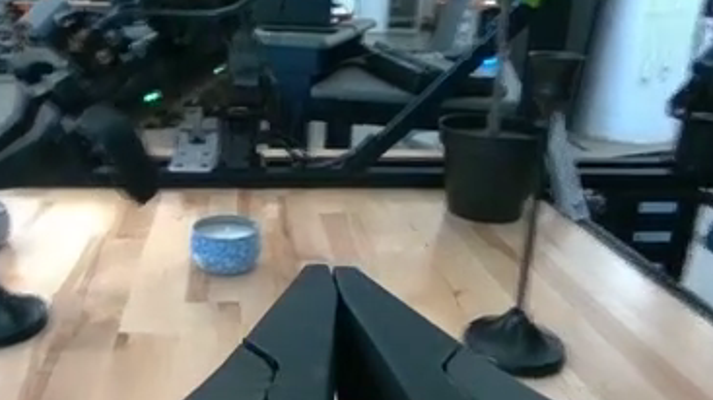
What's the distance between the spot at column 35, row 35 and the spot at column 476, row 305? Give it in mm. approximately 427 mm
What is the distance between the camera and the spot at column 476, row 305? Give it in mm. approximately 590 mm
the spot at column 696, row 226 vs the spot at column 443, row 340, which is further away the spot at column 696, row 226
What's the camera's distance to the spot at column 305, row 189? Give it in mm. approximately 839 mm
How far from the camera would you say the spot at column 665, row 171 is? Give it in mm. approximately 826 mm
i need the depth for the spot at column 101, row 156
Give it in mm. approximately 393 mm
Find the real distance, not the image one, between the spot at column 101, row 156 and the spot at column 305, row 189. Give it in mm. approximately 456 mm
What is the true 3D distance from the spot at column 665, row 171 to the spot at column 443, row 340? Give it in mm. approximately 833 mm
